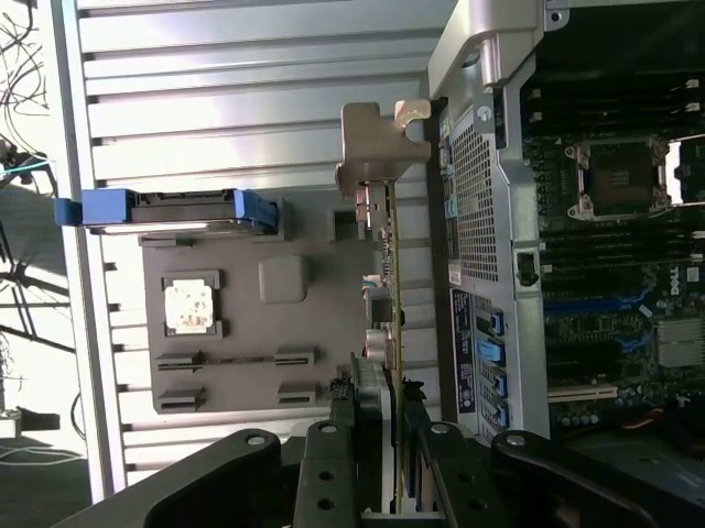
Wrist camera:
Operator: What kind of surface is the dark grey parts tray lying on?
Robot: It is lying on a ridged, silvery metal surface.
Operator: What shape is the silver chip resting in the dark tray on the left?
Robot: Roughly square
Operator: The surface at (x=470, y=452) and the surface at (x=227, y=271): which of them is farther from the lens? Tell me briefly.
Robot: The surface at (x=227, y=271), I'd say.
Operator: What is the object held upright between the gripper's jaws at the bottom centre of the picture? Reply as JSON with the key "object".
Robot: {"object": "circuit board card with a metal bracket"}
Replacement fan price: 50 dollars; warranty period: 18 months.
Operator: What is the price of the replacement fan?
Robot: 50 dollars
